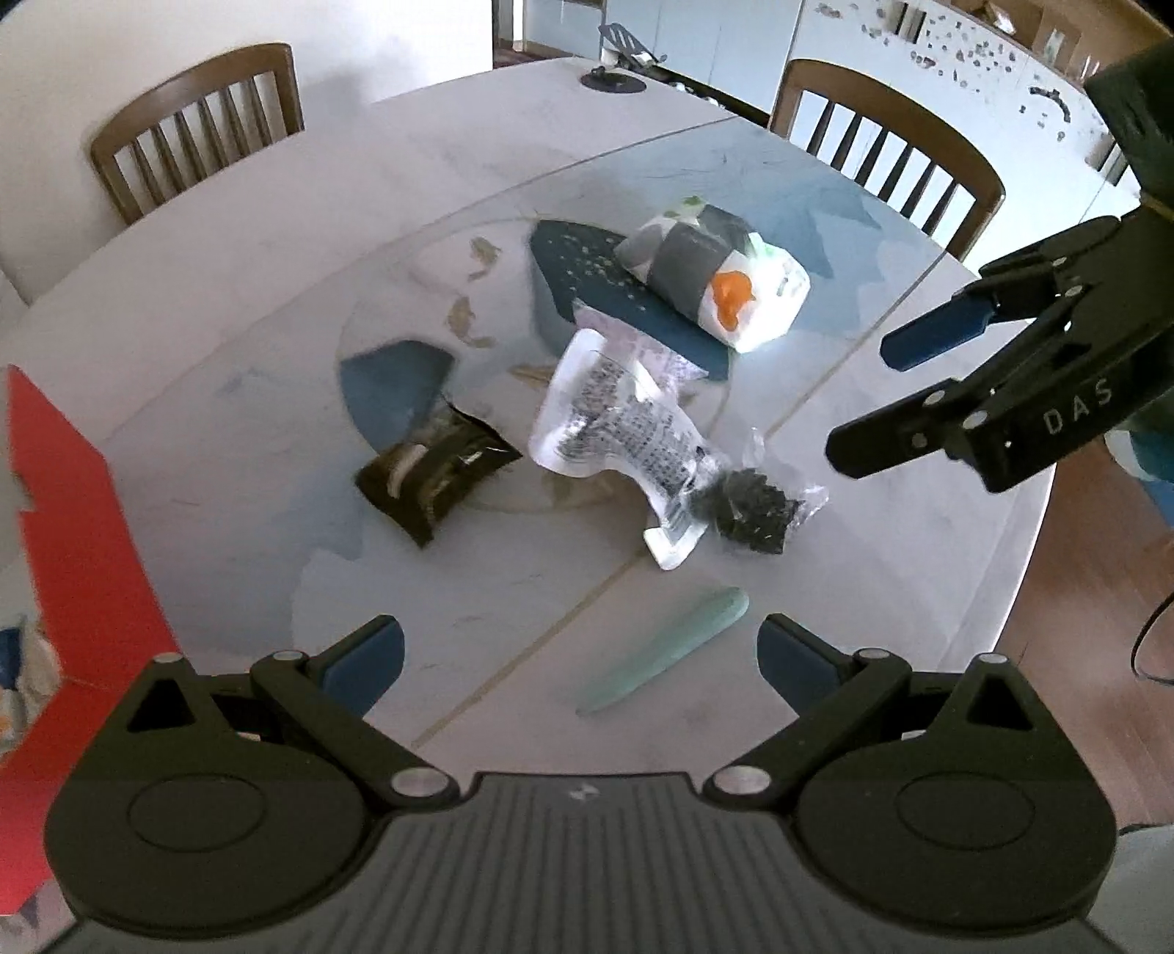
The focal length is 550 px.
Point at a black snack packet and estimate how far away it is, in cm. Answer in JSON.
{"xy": [430, 472], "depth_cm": 24.0}
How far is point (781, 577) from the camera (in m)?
0.263
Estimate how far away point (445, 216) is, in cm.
37.3
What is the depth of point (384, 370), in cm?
30.1
